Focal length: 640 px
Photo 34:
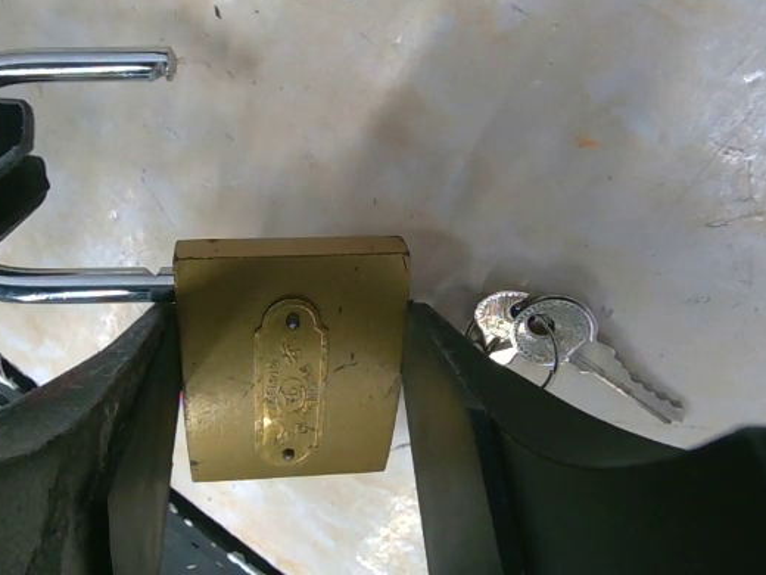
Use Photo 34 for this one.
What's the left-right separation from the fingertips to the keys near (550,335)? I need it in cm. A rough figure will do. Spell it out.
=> right by six centimetres
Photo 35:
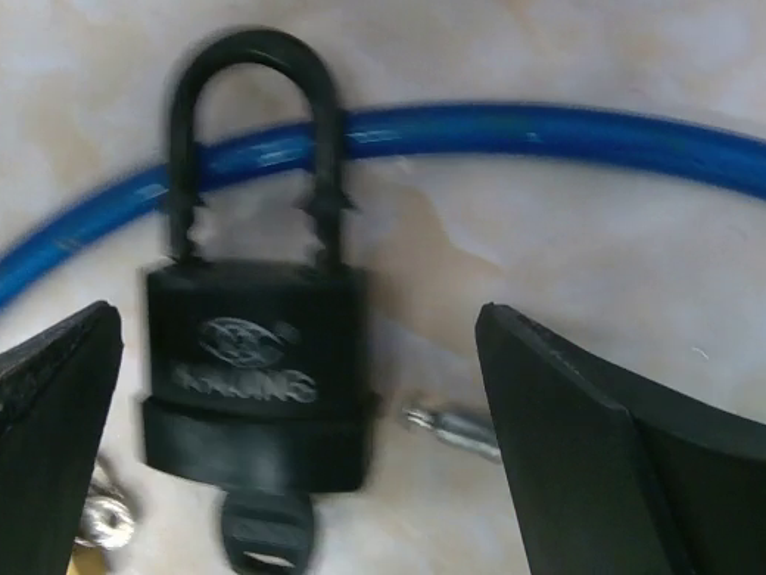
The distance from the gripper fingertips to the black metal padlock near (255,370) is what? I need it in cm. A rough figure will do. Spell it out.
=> two centimetres
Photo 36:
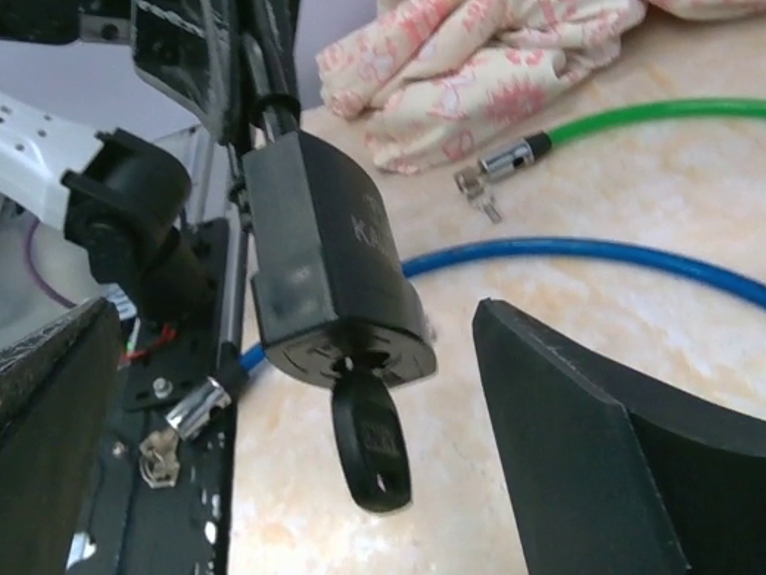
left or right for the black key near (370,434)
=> right
